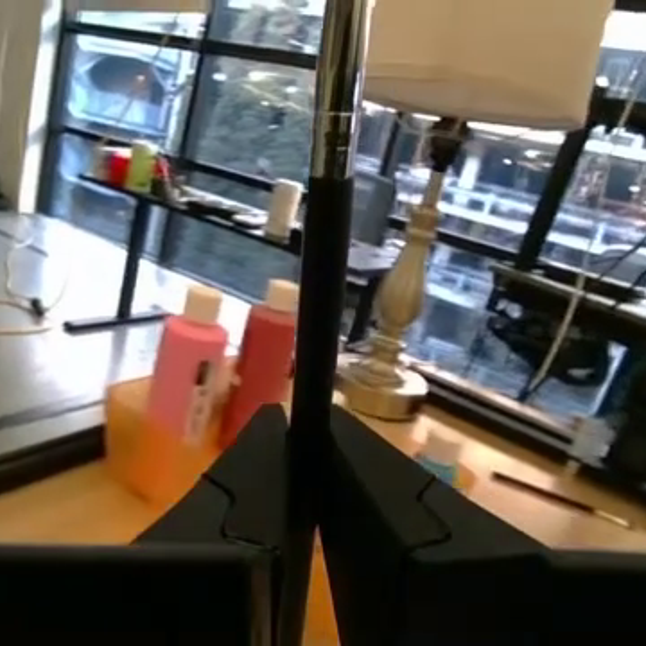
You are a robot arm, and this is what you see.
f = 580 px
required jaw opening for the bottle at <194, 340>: 4.5 cm
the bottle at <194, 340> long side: 10.9 cm
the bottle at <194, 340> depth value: 40.4 cm
